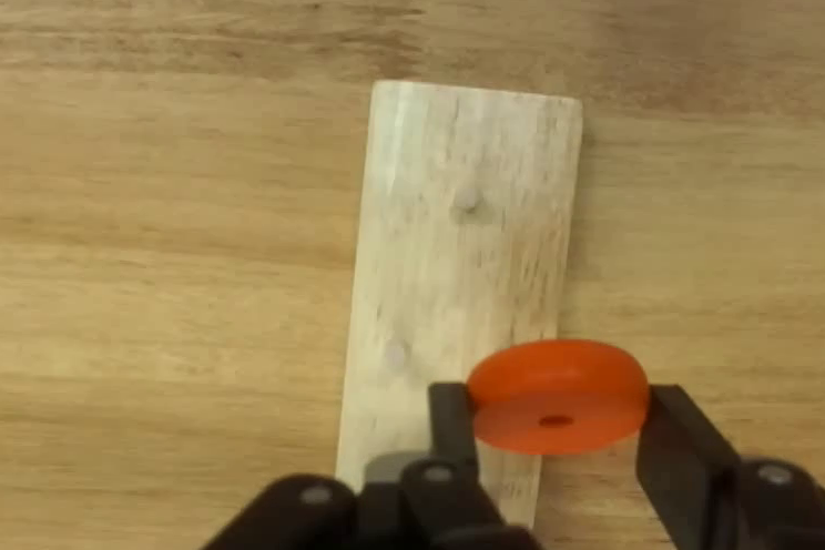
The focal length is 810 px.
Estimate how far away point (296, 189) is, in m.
0.22
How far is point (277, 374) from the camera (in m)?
0.22
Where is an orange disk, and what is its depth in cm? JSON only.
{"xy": [560, 372], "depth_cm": 15.5}
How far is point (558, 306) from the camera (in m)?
0.21
